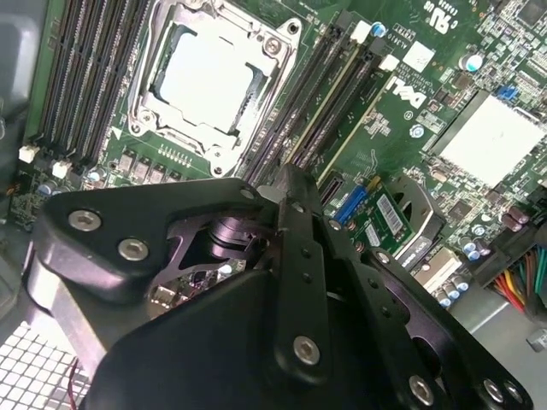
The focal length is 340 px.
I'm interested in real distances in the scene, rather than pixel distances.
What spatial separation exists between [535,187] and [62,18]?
298 millimetres

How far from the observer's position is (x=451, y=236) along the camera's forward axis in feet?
0.78

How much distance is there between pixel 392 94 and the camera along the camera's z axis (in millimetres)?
193

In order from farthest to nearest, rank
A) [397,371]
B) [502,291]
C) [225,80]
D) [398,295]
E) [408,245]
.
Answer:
1. [502,291]
2. [225,80]
3. [408,245]
4. [398,295]
5. [397,371]

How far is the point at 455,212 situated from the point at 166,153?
0.641 ft

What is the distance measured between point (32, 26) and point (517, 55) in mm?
261

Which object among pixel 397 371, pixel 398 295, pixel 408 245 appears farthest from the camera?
pixel 408 245

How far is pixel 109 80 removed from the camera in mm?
191

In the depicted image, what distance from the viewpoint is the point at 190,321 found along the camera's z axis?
0.221 feet

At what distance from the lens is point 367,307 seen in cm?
8.6

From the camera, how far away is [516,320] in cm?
21.7

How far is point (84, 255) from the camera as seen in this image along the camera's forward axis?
0.07 m

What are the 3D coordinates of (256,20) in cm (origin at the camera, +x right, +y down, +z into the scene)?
(-0.8, -9.4, 17.4)

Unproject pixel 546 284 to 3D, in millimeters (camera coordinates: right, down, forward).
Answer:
(166, 49, 203)

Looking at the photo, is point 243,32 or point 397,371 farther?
point 243,32

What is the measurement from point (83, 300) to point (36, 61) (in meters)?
0.18

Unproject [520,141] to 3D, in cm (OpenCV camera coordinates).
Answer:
(14.3, -3.5, 19.2)

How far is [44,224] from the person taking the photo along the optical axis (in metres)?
0.07

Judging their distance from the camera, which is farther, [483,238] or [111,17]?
[483,238]

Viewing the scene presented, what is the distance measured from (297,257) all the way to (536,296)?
0.19m

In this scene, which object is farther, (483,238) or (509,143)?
(483,238)

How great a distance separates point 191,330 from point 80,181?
20.1 centimetres

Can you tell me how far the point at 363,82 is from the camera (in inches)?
7.28
